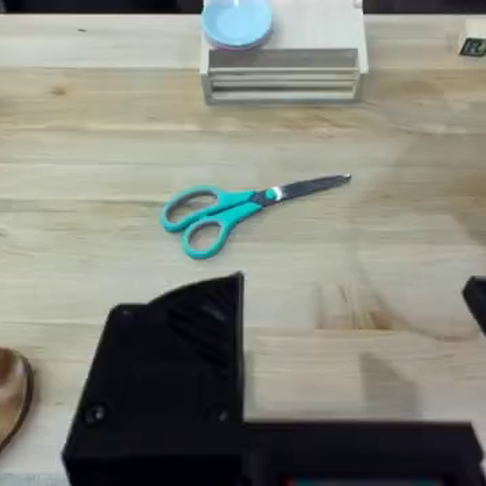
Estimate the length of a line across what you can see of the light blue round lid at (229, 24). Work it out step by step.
Physical size ≈ 7.6 cm
Endpoints: (203, 24), (272, 24)
Size in pixels = 272 − 203 = 69 px
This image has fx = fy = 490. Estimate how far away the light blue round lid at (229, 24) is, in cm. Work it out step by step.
Distance = focal length × physical size / size in pixels = 490 × 7.6 / 69 = 54.0 cm
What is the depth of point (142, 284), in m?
0.51
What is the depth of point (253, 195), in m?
0.53
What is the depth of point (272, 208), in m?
0.53
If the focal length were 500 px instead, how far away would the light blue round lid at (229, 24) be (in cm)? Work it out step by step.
Distance = focal length × physical size / size in pixels = 500 × 7.6 / 69 = 55.1 cm
